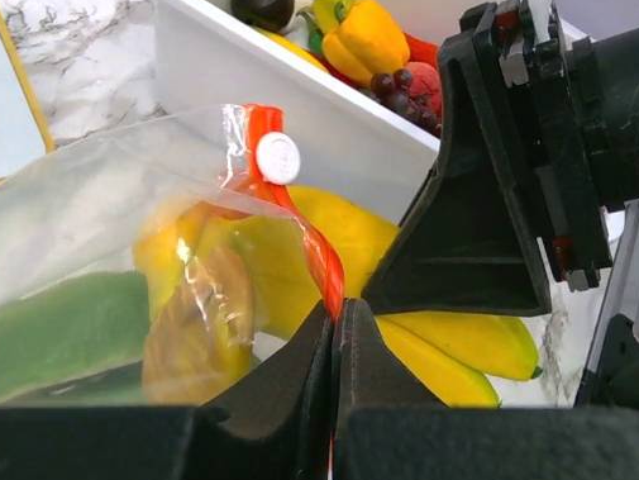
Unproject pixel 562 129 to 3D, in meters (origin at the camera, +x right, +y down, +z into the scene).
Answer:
(0.073, -0.033, 0.158)

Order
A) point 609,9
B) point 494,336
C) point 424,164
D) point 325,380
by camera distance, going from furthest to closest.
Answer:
point 609,9 > point 424,164 > point 494,336 > point 325,380

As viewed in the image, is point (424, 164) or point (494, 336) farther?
point (424, 164)

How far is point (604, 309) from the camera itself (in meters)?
0.563

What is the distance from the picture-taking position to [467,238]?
0.203m

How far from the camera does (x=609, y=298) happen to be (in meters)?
0.575

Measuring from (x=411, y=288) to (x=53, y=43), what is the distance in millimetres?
452

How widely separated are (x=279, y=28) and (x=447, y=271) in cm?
44.4

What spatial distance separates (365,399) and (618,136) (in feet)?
0.427

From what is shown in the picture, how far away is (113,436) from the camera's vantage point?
3.4 cm

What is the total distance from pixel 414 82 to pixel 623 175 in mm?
424

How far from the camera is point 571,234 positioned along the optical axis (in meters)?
0.174

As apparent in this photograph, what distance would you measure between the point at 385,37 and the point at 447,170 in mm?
407

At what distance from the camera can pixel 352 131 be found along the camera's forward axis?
1.349ft

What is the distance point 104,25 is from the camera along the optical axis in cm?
55.3

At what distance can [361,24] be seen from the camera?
0.539m

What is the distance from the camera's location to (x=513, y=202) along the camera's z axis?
0.173 metres

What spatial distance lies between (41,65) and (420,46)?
1.249 feet

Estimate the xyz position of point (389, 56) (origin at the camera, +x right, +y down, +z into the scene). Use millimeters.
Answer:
(71, -186, 552)

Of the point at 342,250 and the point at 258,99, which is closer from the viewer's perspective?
the point at 342,250

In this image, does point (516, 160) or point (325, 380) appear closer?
point (325, 380)

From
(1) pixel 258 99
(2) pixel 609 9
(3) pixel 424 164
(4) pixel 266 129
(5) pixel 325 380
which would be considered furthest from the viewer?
(2) pixel 609 9

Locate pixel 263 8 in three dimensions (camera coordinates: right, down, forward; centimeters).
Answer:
(-5.5, -23.3, 55.9)
